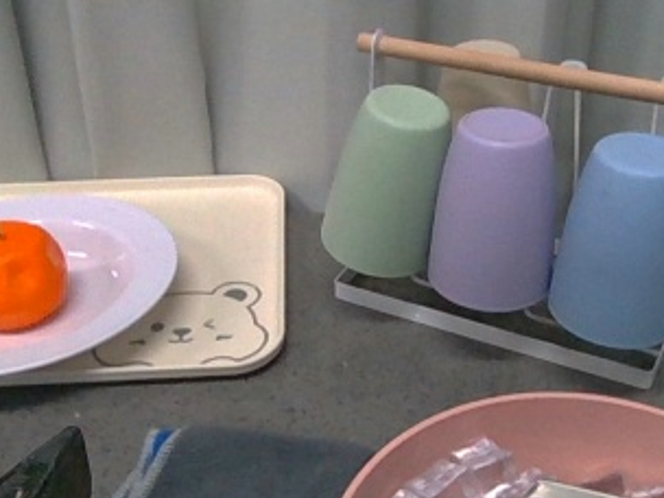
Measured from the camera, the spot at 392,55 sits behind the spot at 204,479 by 5.4 inches.
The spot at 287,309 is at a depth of 24.9 inches.
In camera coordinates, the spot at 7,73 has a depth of 28.0 inches.
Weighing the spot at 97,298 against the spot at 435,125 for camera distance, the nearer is the spot at 435,125.
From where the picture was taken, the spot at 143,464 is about 18.8 inches away.
